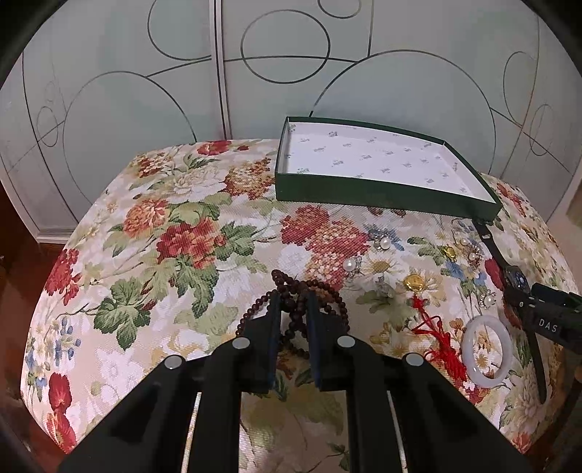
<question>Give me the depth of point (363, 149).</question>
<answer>Looks like 33.4 cm.</answer>
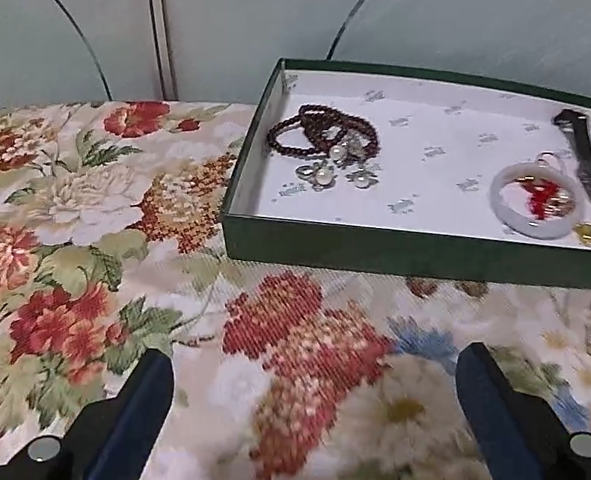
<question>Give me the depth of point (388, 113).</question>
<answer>Looks like 37.1 cm.</answer>
